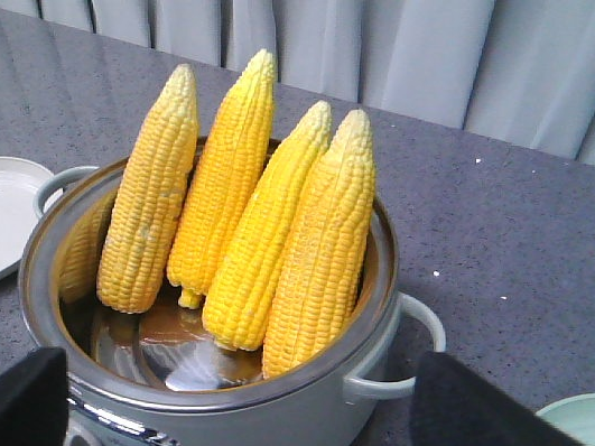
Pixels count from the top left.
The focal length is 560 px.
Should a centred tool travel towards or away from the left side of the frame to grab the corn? Towards.
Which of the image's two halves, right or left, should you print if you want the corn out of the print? Right.
